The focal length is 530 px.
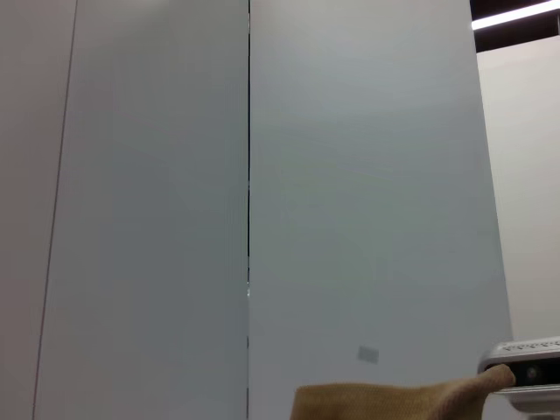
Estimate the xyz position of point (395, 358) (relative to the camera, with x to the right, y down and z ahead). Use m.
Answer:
(0.176, 0.212, 0.778)

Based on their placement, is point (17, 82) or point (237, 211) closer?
point (17, 82)

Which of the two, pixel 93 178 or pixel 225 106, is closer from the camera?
pixel 93 178

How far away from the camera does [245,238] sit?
924 millimetres

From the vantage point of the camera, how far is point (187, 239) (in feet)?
2.587

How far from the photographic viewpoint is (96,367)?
0.604 m

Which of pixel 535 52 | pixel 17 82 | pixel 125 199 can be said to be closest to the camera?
pixel 17 82

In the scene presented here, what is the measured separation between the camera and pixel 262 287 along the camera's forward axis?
2.906ft

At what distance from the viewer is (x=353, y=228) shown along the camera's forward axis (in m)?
0.857

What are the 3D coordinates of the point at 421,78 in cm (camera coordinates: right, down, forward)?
(24.3, -22.2, 88.6)

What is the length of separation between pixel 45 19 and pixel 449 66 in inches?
23.82

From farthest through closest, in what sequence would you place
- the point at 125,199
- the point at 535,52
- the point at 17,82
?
the point at 535,52
the point at 125,199
the point at 17,82

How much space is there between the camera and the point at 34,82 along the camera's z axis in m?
0.584

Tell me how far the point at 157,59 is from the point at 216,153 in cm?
18.0

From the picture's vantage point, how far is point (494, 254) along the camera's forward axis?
77.1 cm

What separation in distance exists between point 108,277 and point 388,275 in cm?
41.1

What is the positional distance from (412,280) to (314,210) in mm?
197

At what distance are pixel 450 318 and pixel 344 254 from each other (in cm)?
18.3

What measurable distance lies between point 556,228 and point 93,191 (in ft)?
4.381

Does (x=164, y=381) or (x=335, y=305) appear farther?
(x=335, y=305)

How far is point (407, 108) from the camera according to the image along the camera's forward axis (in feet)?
2.890

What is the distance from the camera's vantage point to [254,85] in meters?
1.007

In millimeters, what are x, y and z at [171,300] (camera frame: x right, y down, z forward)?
(-141, 122, 735)
